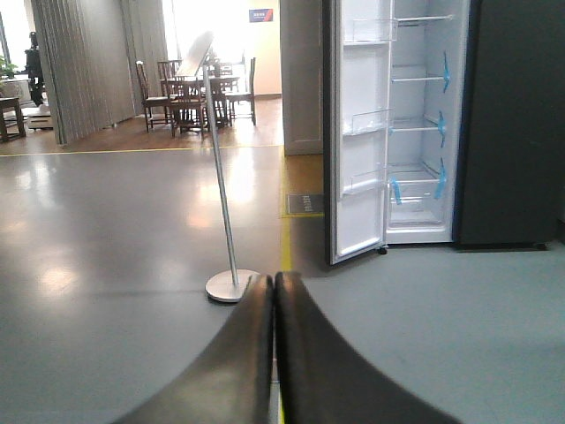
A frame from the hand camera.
What distance is the door located at (363, 132) from the camera at? No need to be exact. Tell me briefly.
Answer:
About 6 feet.
What's the depth of pixel (171, 312) in this frame? No need to be exact. Answer in a sentence.
Answer:
The camera is 6 feet from pixel (171, 312).
Tell me how far into the scene the fridge located at (508, 124) sits, measured from the camera. No need to be exact. Tell me briefly.
Answer:
Depth: 7 feet.
Pixel (218, 319) is how far from the camera? No need to be exact. Tell me briefly.
Answer:
Somewhere near 6 feet.
How far away does pixel (541, 190) sit from the point where this was shot? No need to be exact. Tell me briefly.
Answer:
Roughly 7 feet from the viewpoint.
pixel (535, 205) further than 3 feet from cam
Yes or no?
Answer:
Yes
Is pixel (510, 238) or is pixel (389, 350) the farther one from the camera? Answer in a sentence.
Answer:
The farther one is pixel (510, 238).
